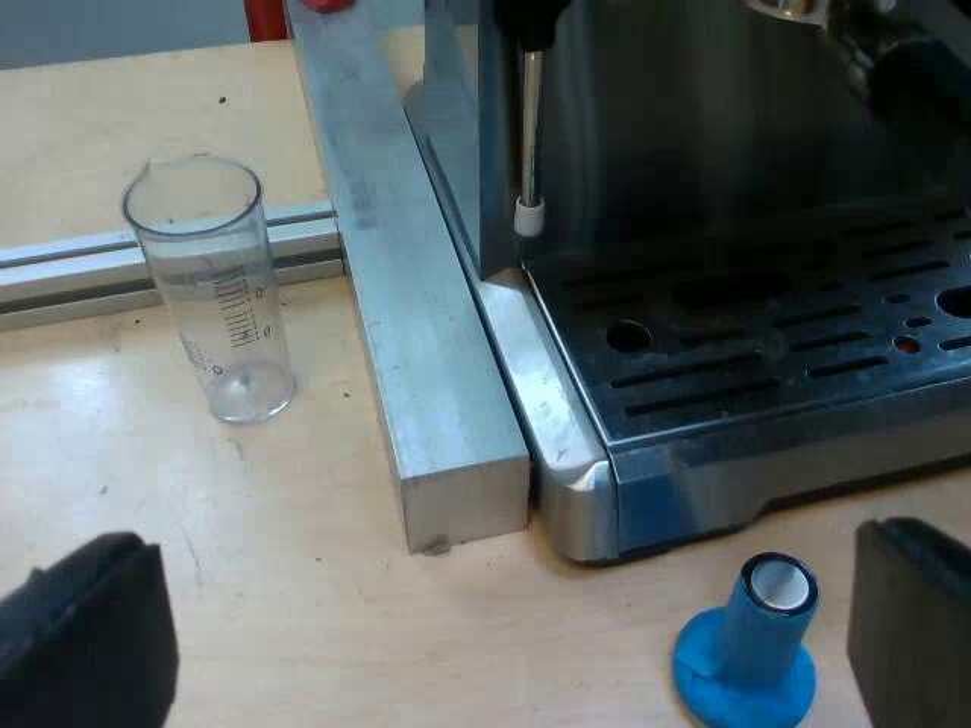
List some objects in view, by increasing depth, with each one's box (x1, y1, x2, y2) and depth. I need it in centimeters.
1. black portafilter: [827, 2, 971, 211]; 25.4 cm
2. blue coffee tamper: [674, 552, 819, 728]; 30.6 cm
3. rectangular metal bar: [287, 0, 529, 551]; 34.7 cm
4. clear plastic measuring cup: [123, 155, 294, 423]; 38.0 cm
5. silver espresso machine: [405, 0, 971, 561]; 41.3 cm
6. rectangular metal bar: [0, 208, 343, 331]; 45.1 cm

